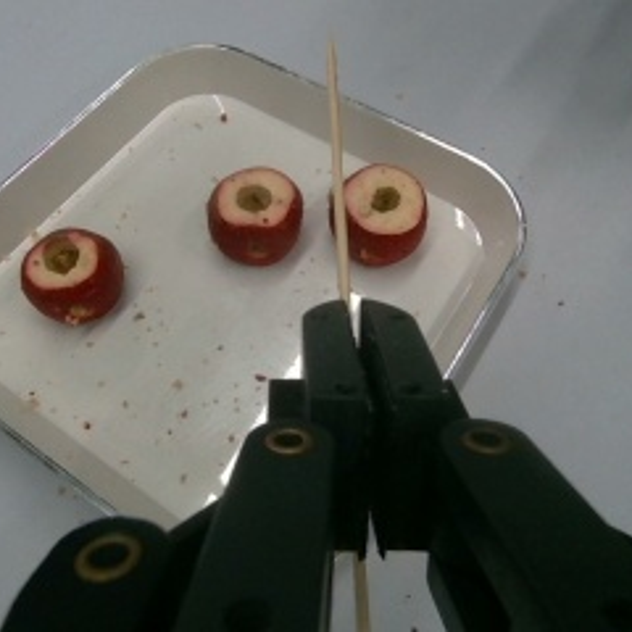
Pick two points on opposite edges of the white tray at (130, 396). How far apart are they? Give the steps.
Physical span ≈ 15.1 cm
Edge pixels: (20, 439), (297, 78)
Span in the image = √((297 − 20)² + (439 − 78)²) = 455 px
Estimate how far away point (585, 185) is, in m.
0.206
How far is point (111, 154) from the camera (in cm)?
21.0
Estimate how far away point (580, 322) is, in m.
0.180
